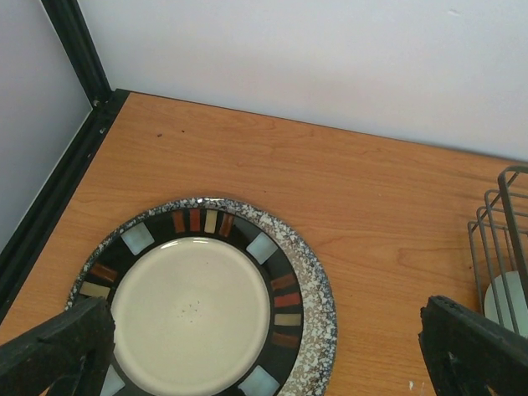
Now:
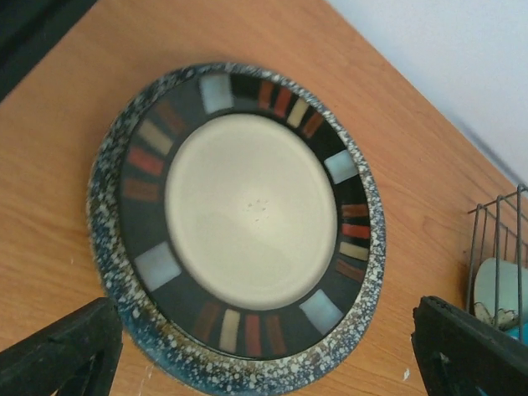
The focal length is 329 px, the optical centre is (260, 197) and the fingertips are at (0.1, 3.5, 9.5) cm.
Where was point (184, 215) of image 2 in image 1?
[128, 339]
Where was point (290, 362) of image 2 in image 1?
out of view
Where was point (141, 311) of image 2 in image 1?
out of view
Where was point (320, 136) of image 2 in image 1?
[235, 231]
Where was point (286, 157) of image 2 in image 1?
[211, 260]
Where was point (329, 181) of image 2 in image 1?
[254, 264]
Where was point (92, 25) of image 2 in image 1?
[63, 226]
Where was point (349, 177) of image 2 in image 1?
[271, 254]
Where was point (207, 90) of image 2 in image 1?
[130, 239]
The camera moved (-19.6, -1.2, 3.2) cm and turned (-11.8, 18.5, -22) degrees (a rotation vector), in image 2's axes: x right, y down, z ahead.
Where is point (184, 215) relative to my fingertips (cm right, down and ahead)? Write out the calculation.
Same point in image 1: (128, 339)
Lens distortion: small
With the camera's turn undone = (128, 339) rotated by (11.8, -18.5, 22) degrees = (-47, 198)
Disparity in x = -47 - 184 = -231 px
Pixels from centre = -47 - 260 = -307 px
Depth = (focal length · move right - pixels from centre · move ahead) / disparity = (329 · (-19.6) - (-307) · 3.2) / (-231) = (-6448.4 - (-982.4)) / (-231) = -5466 / (-231) = 23.7 cm
Right of the camera = (x - centre x) · depth / focal length = (184 - 260) · 23.7 / 329 = -5.5 cm
Down from the camera = (y - centre y) · depth / focal length = (215 - 197) · 23.7 / 329 = 1.3 cm
Offset = (right, down, depth) - fingertips = (-5.5, 1.3, 23.7) - (0.1, 3.5, 9.5) = (-5.6, -2.2, 14.2) cm
Between the fingers? no
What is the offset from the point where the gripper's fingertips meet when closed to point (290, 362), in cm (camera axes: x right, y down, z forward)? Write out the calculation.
Same point in image 1: out of view, so can't triangulate
Depth ≈ 25.9 cm
Right of the camera = (x - centre x) · depth / focal length = (290 - 260) · 25.9 / 329 = 2.4 cm
Down from the camera = (y - centre y) · depth / focal length = (362 - 197) · 25.9 / 329 = 13.0 cm
Offset = (right, down, depth) - fingertips = (2.4, 13.0, 25.9) - (0.1, 3.5, 9.5) = (2.3, 9.5, 16.4) cm
Between the fingers? no
